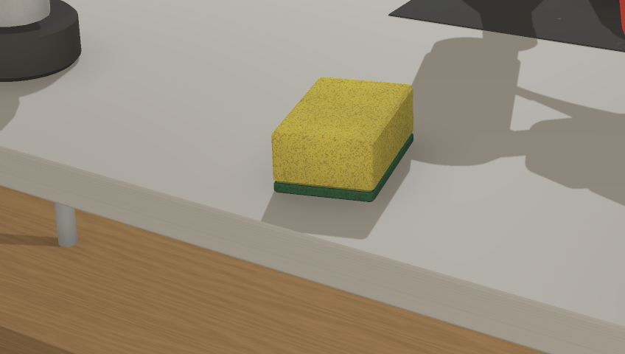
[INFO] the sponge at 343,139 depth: 99 centimetres
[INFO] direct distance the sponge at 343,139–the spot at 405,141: 8 centimetres
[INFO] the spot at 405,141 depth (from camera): 106 centimetres
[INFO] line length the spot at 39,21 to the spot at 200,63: 12 centimetres
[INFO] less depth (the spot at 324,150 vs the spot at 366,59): The spot at 324,150
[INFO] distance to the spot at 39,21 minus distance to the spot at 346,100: 16 centimetres
